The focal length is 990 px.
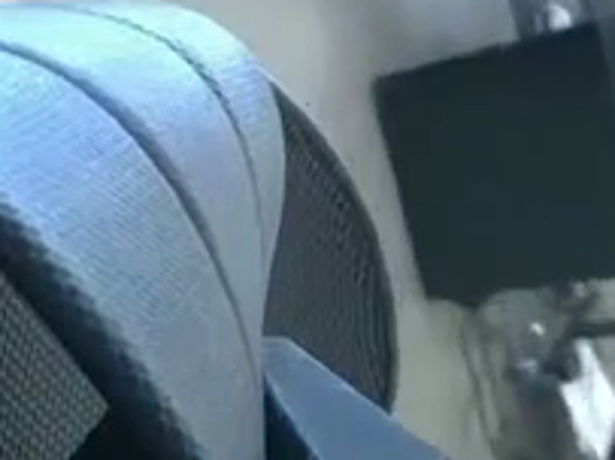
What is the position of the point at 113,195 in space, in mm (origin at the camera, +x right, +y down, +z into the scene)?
(-16, -3, 80)

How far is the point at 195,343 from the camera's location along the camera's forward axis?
0.257ft

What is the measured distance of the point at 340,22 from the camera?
103.18 inches

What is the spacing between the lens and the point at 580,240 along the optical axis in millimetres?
2541

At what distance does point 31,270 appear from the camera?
65mm

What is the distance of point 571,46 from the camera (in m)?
2.434

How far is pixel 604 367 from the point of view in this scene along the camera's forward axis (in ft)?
11.303

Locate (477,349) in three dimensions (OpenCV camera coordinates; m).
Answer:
(0.485, 0.351, 3.021)

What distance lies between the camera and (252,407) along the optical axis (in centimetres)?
8.6

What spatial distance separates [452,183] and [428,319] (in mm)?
392

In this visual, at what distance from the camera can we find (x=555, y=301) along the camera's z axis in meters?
3.246

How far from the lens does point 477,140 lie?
8.525 ft

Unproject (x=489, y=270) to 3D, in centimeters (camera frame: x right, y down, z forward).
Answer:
(46.0, 10.5, 267.5)
